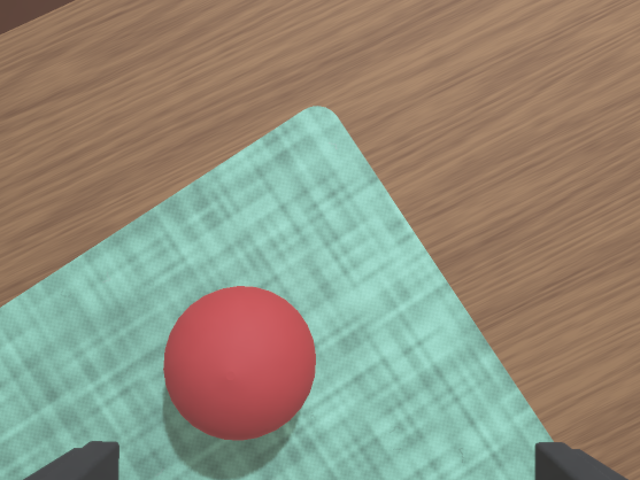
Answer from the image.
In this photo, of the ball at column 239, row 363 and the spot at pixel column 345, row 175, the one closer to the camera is the ball at column 239, row 363.
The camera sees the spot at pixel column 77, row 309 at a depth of 30.6 cm.
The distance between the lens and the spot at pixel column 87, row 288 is 30.6 cm.
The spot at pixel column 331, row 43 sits 31.1 cm from the camera.
